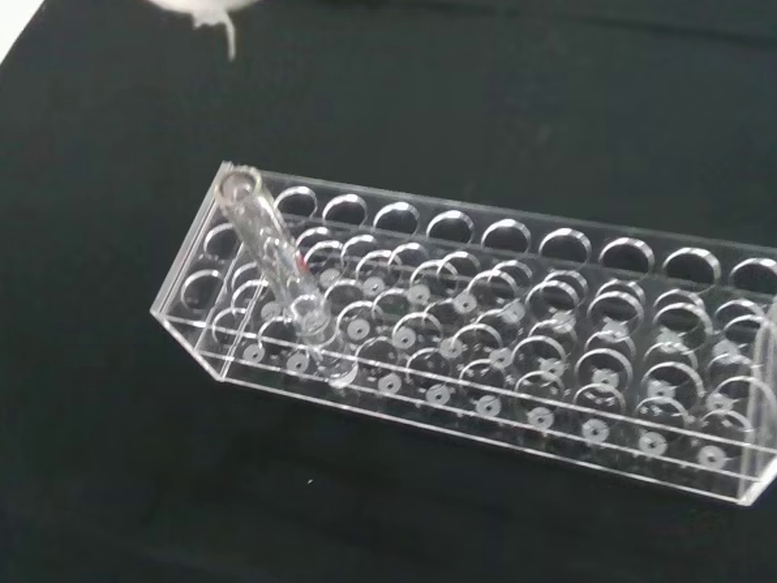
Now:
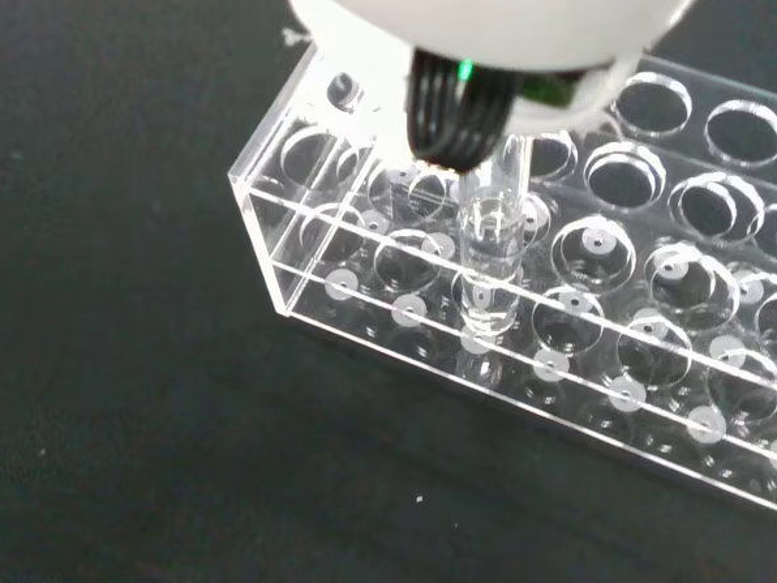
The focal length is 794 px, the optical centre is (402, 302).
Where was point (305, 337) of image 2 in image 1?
[235, 392]
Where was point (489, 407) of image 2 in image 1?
[352, 419]
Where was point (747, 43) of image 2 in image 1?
[513, 137]
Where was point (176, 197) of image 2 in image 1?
[145, 315]
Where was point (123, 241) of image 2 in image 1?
[115, 351]
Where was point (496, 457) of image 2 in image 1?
[357, 449]
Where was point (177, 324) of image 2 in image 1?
[154, 398]
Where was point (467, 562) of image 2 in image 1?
[342, 517]
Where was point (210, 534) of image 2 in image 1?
[187, 525]
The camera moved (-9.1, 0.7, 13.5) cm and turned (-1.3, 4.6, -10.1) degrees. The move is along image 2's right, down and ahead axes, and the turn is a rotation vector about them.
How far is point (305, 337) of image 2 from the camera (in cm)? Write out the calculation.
Same point in image 1: (235, 392)
Lens distortion: small
Corrected for the turn = (235, 392) rotated by (1.3, -4.6, 10.1) degrees = (156, 339)
Shift in x = 156 - 305 = -149 px
Pixels from centre = 156 - 402 = -246 px
Depth = (focal length · move right - pixels from centre · move ahead) / shift = (794 · (-9.1) - (-246) · 13.5) / (-149) = (-7225.4 - (-3321)) / (-149) = -3904.4 / (-149) = 26.2 cm
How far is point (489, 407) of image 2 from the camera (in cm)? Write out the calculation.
Same point in image 1: (352, 419)
Lens distortion: small
Corrected for the turn = (352, 419) rotated by (1.3, -4.6, 10.1) degrees = (270, 385)
Shift in x = 270 - 489 = -219 px
Pixels from centre = 270 - 402 = -132 px
Depth = (focal length · move right - pixels from centre · move ahead) / shift = (794 · (-9.1) - (-132) · 13.5) / (-219) = (-7225.4 - (-1782)) / (-219) = -5443.4 / (-219) = 24.9 cm
